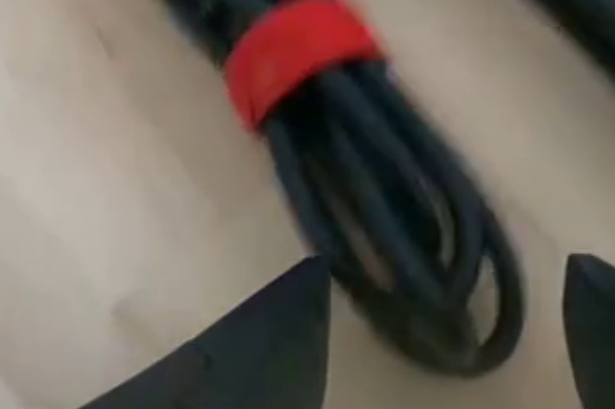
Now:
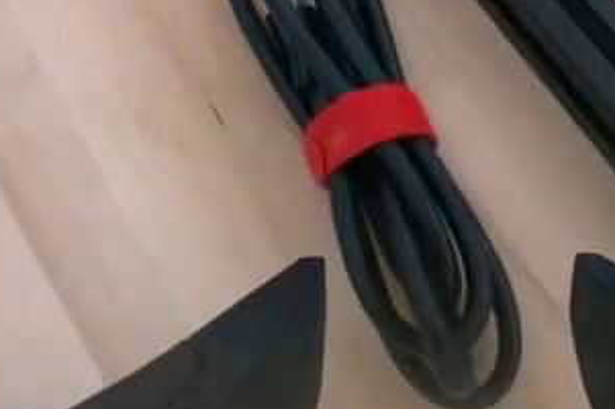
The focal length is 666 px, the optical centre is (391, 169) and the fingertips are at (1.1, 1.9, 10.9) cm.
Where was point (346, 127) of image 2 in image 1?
[273, 56]
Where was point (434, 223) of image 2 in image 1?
[400, 161]
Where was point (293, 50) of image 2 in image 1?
out of view
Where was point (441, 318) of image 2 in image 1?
[425, 272]
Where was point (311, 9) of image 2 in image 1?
out of view
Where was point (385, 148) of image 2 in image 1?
[326, 76]
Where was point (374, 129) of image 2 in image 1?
[309, 55]
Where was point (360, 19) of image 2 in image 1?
out of view
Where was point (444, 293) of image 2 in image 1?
[423, 244]
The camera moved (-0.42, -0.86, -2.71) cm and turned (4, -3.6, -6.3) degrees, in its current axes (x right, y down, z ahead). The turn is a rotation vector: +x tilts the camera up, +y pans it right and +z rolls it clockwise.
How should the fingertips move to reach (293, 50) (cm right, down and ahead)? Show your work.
Match in image 1: out of view, so can't triangulate
Depth ≈ 16.0 cm
Right of the camera = (x − centre x) × depth ÷ focal length = (293 − 391) × 16.0 ÷ 666 = -2.4 cm
Down from the camera = (y − centre y) × depth ÷ focal length = (50 − 169) × 16.0 ÷ 666 = -2.9 cm
From the fingertips = (right, down, depth) − fingertips = (-2.4, -2.9, 16.0) − (1.1, 1.9, 10.9) = (-3.5, -4.8, 5.1) cm
Between the fingers? no
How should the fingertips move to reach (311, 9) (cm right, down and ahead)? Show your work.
Match in image 1: out of view, so can't triangulate
Depth ≈ 16.5 cm
Right of the camera = (x − centre x) × depth ÷ focal length = (311 − 391) × 16.5 ÷ 666 = -2.0 cm
Down from the camera = (y − centre y) × depth ÷ focal length = (9 − 169) × 16.5 ÷ 666 = -4.0 cm
From the fingertips = (right, down, depth) − fingertips = (-2.0, -4.0, 16.5) − (1.1, 1.9, 10.9) = (-3.1, -5.9, 5.6) cm
Between the fingers? no
